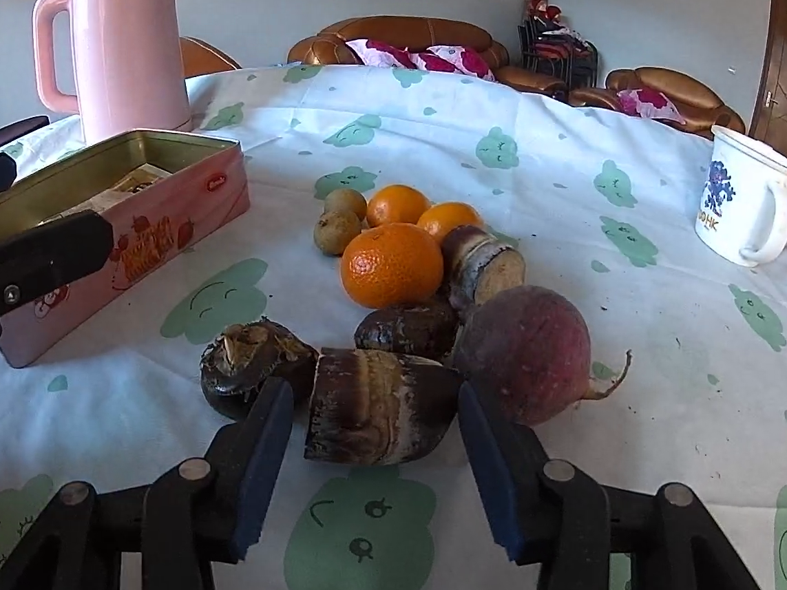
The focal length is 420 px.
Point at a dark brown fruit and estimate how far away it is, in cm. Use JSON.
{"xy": [381, 408], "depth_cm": 11.0}
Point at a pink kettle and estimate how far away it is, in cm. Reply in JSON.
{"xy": [120, 5], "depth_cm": 31.3}
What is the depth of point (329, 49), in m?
2.351
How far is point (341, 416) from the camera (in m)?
0.108
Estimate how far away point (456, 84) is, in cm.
42.1
